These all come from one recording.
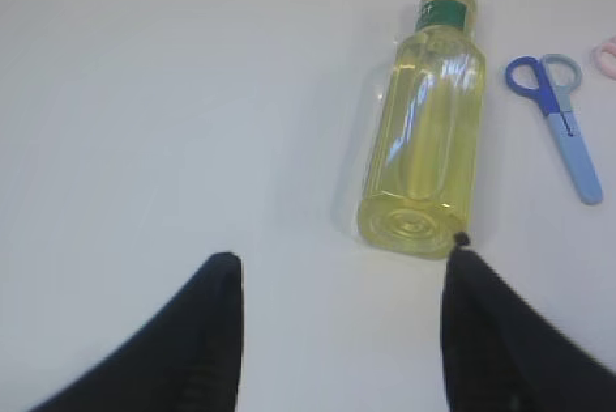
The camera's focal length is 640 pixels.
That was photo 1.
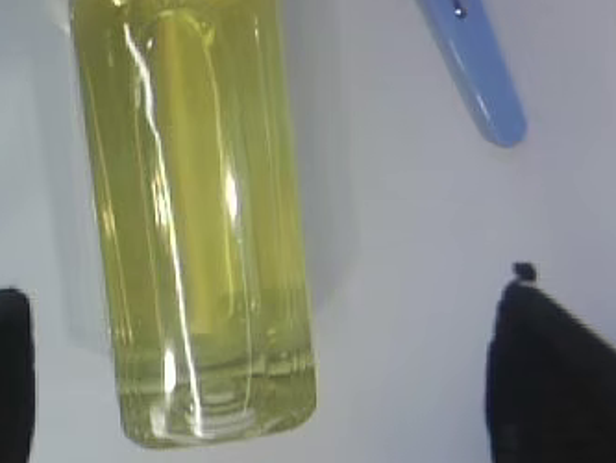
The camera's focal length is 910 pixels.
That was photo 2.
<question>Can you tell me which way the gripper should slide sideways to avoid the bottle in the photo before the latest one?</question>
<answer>left</answer>
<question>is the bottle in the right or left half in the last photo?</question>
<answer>left</answer>
